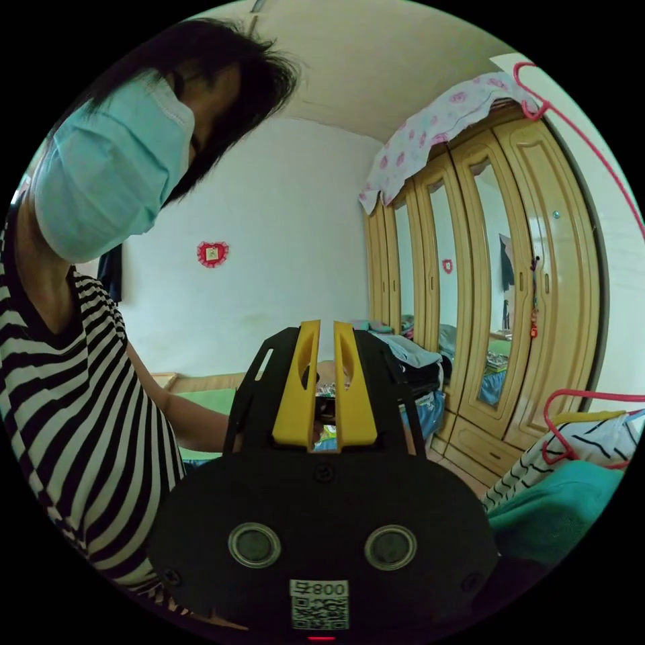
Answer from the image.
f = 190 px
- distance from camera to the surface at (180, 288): 6.7 ft
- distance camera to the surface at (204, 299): 7.1 ft
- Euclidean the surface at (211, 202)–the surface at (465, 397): 12.3 ft
